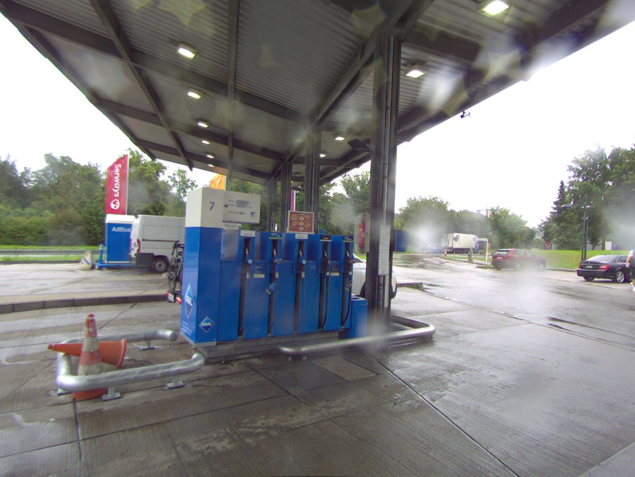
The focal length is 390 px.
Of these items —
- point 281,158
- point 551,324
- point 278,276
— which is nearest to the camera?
point 278,276

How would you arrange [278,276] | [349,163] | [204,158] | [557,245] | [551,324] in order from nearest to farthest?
[278,276] → [551,324] → [349,163] → [204,158] → [557,245]

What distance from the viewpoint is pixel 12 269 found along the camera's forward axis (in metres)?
15.7

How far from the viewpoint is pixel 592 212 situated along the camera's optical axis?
48.5 m

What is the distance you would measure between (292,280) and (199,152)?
17581 mm

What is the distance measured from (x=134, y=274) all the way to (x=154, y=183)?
1247 inches

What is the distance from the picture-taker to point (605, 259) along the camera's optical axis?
65.4ft

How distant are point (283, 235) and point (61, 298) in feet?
18.6

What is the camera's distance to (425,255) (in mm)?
69188

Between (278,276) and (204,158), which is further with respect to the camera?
(204,158)

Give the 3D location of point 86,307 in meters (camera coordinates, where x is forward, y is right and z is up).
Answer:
(7.76, -4.62, -1.33)

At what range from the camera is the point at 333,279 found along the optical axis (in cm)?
565

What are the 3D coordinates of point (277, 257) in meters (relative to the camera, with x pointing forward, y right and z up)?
(5.07, -0.53, -0.24)

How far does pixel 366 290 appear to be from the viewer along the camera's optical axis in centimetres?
646

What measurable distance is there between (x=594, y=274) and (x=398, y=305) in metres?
17.6

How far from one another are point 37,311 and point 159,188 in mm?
36462

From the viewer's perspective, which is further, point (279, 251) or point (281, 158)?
point (281, 158)

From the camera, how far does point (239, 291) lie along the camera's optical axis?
194 inches

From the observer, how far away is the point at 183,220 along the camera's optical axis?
490 centimetres

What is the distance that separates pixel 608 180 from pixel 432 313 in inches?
2059

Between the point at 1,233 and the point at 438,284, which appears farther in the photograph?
the point at 1,233

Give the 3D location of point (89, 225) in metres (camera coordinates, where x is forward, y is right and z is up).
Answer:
(38.97, -22.88, 1.24)

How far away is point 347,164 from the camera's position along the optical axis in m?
19.8
